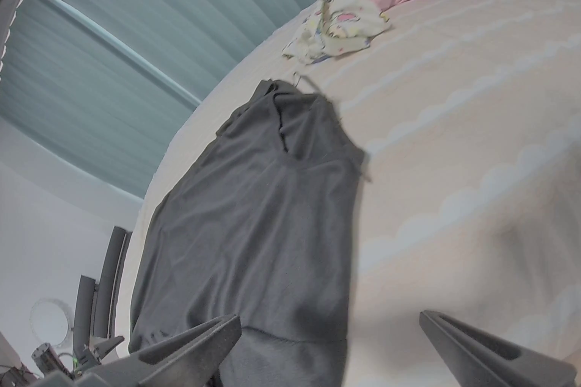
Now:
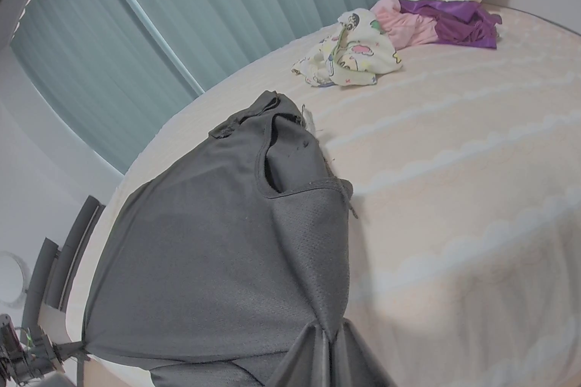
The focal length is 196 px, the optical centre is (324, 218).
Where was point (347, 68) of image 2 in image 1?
[337, 37]
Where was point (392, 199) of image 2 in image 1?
[416, 145]
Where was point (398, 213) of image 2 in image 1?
[425, 156]
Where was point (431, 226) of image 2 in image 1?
[463, 162]
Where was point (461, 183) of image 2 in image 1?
[482, 116]
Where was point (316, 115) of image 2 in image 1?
[320, 85]
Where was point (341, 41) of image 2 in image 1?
[324, 14]
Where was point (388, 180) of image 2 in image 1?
[407, 128]
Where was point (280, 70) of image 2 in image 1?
[270, 59]
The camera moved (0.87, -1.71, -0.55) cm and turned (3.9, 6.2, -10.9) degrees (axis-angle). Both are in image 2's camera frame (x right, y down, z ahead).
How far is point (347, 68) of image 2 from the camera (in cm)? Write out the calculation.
In image 1: (337, 37)
Lens distortion: too large to triangulate
Depth by eye ≈ 24.1 cm
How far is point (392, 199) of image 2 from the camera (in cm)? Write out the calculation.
In image 1: (416, 145)
Lens distortion: too large to triangulate
Depth by eye ≈ 14.5 cm
